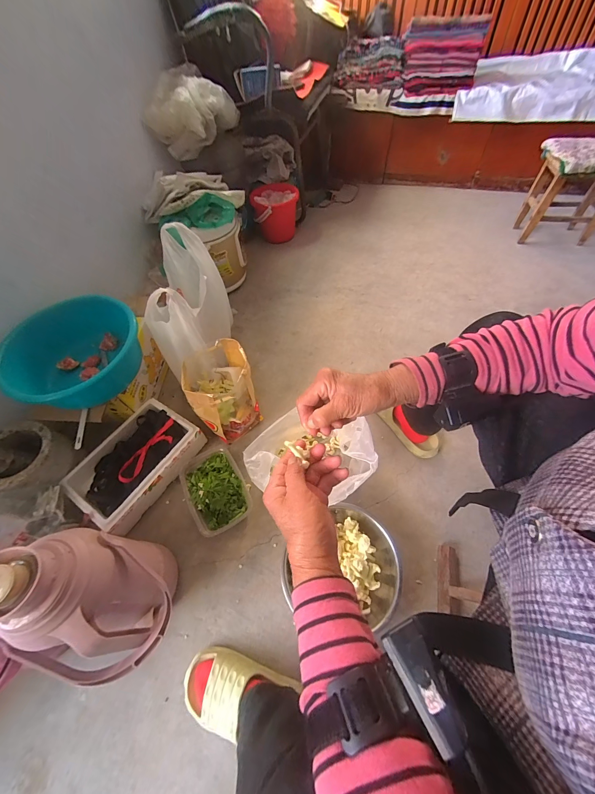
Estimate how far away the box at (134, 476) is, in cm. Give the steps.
Edge pixels: (84, 515), (183, 417)
Physical size ≈ 37.4 cm
Apparent size = √((183 - 84)² + (515 - 417)²) = 139 px
Focal length ≈ 290 px
Depth = focal length · physical size / apparent size = 290 · 37.4 / 139 = 78.0 cm
